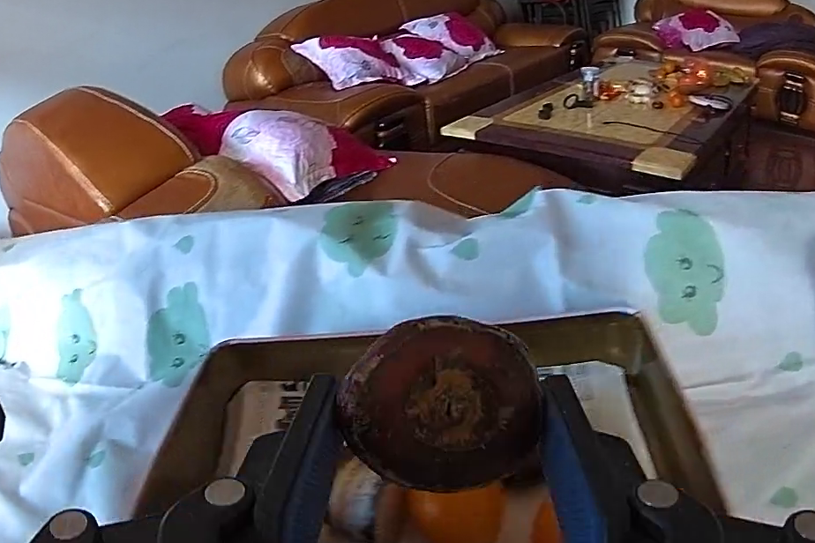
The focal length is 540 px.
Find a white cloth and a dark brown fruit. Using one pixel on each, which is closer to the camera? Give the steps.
White cloth: at (760, 296), depth: about 24.0 cm
Dark brown fruit: at (441, 404), depth: about 10.4 cm
Comparison: 10.4 < 24.0
Closer to the camera: dark brown fruit
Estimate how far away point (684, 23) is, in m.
2.949
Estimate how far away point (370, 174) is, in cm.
151.4
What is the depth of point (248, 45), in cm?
249.1
